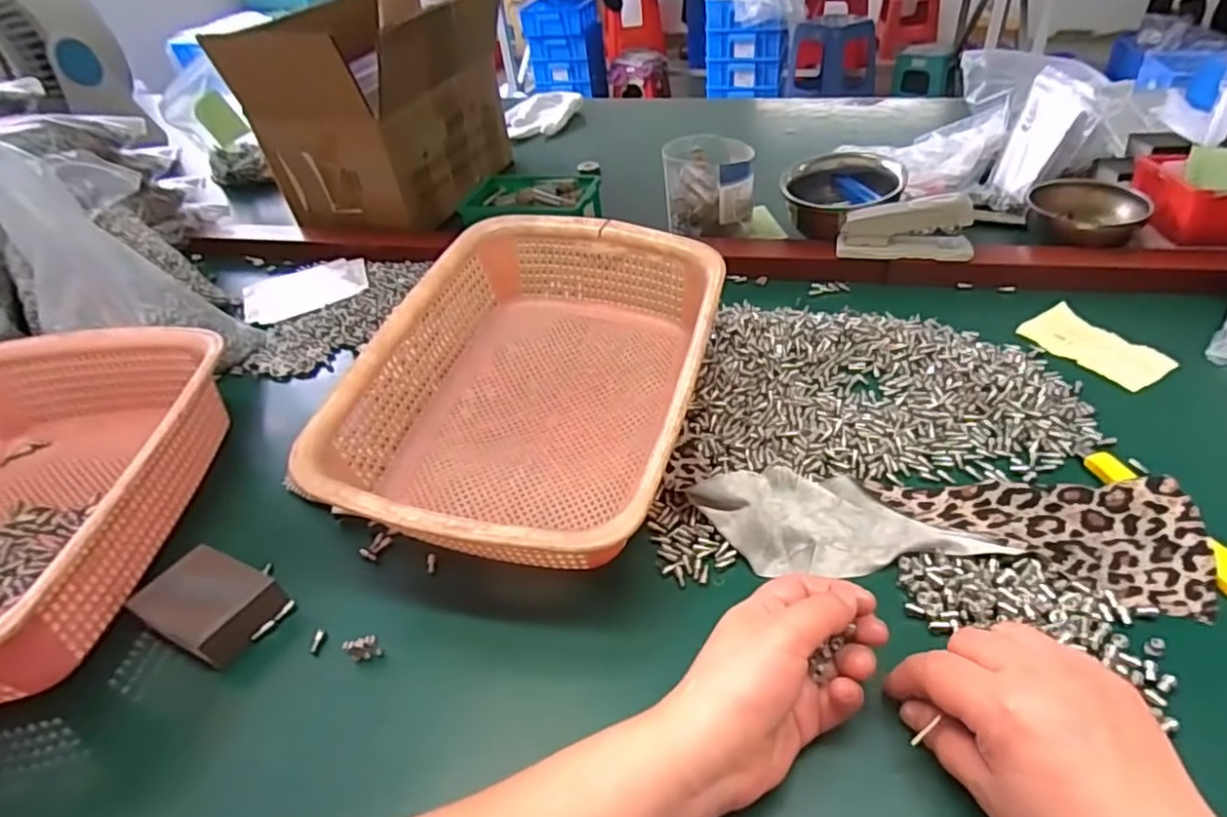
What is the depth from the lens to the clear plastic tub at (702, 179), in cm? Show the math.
Edges: (708, 134), (708, 234)
True size across the view ≈ 11.4 cm
Apparent size = 234 - 134 = 100 px
Focal length ≈ 650 px
Depth = focal length × true size / apparent size = 650 × 11.4 / 100 = 74.1 cm
